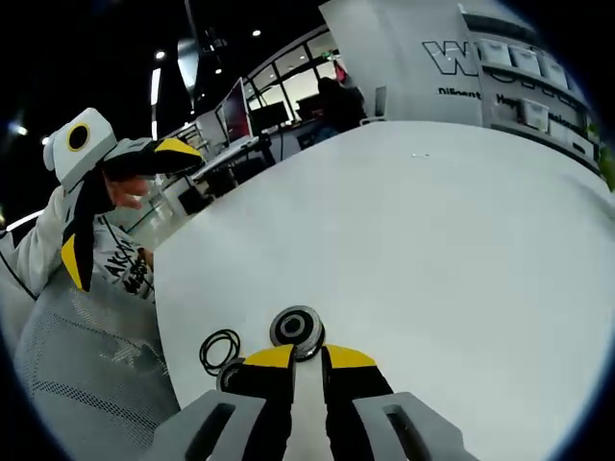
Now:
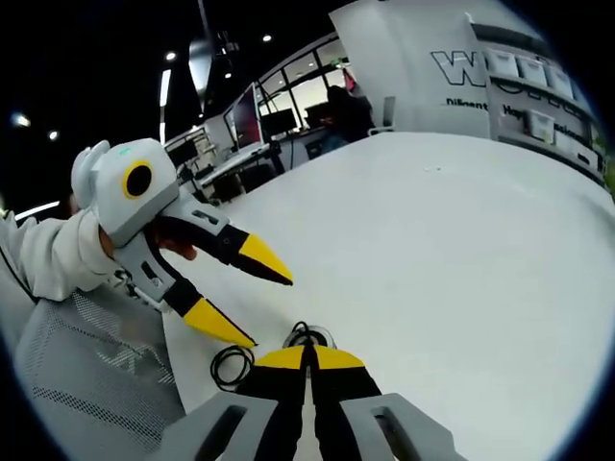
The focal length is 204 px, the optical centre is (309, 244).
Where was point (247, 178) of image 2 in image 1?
[239, 171]
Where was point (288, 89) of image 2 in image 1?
[280, 83]
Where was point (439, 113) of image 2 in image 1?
[431, 103]
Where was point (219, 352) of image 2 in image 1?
[207, 338]
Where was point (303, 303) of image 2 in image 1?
[288, 286]
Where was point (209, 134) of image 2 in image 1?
[202, 131]
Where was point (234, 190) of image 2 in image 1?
[229, 185]
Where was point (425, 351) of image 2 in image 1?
[410, 331]
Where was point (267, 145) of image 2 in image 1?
[256, 138]
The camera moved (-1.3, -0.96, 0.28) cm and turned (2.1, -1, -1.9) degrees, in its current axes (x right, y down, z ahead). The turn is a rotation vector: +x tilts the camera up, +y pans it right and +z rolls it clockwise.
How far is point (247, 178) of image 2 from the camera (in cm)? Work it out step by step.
Same point in image 1: (239, 171)
Lens distortion: too large to triangulate
Depth ≈ 249.4 cm
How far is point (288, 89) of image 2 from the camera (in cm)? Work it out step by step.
Same point in image 1: (280, 83)
Lens distortion: too large to triangulate
Depth ≈ 308.7 cm
